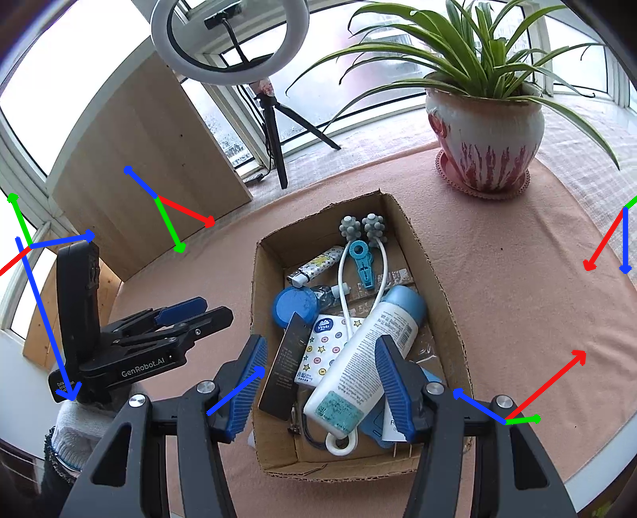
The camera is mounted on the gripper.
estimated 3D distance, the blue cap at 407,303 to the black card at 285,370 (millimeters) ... 124
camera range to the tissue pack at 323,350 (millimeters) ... 220
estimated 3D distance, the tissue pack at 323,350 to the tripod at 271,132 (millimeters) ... 392
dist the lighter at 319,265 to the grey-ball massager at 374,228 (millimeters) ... 74
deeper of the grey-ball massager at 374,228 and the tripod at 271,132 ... tripod
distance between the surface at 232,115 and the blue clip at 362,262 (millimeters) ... 434
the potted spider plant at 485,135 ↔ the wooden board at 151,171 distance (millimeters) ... 595
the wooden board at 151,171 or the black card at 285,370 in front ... black card
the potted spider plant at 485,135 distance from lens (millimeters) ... 179
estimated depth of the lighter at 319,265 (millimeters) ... 274
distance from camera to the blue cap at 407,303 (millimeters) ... 206
